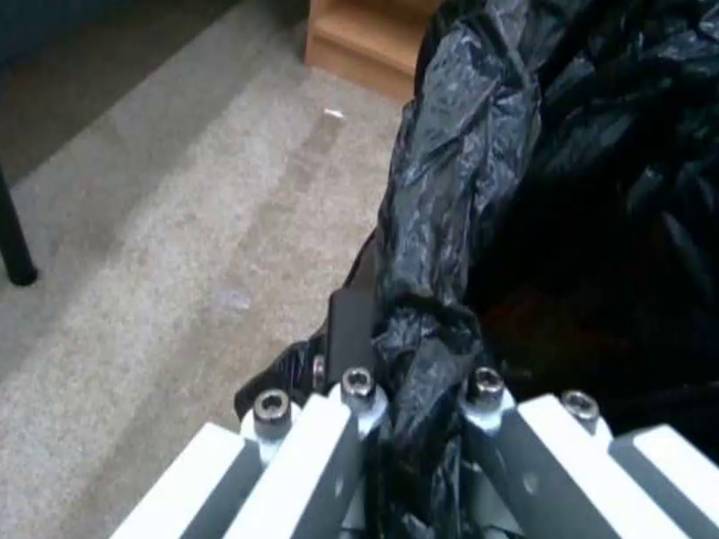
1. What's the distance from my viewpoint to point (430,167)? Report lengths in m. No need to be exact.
Roughly 0.13 m.
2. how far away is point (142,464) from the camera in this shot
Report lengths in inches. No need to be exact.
I'd say 16 in.
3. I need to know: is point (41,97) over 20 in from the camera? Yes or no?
Yes
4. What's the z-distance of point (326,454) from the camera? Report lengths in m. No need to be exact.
It's about 0.08 m away.
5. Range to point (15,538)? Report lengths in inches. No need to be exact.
14 in from the camera.
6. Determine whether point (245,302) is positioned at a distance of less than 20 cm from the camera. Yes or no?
No
